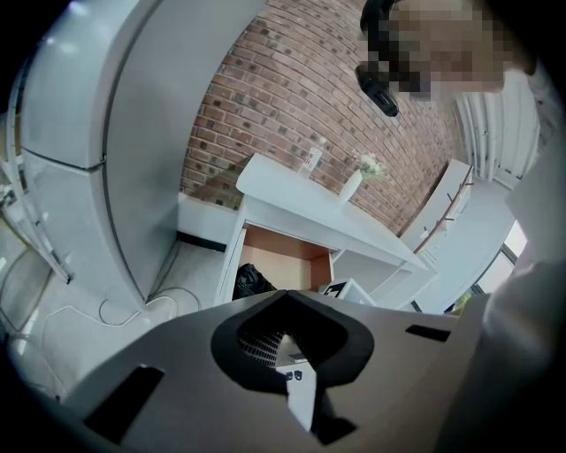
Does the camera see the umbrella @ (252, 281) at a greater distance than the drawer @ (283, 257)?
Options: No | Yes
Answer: No
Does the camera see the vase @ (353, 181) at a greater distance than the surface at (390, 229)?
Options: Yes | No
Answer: No
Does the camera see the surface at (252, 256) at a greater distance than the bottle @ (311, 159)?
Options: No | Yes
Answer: No
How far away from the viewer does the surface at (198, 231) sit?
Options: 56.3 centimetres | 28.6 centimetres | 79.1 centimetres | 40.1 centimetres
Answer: 79.1 centimetres
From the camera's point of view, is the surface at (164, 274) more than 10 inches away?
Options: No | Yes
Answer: Yes
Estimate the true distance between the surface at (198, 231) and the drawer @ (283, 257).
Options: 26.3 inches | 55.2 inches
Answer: 26.3 inches
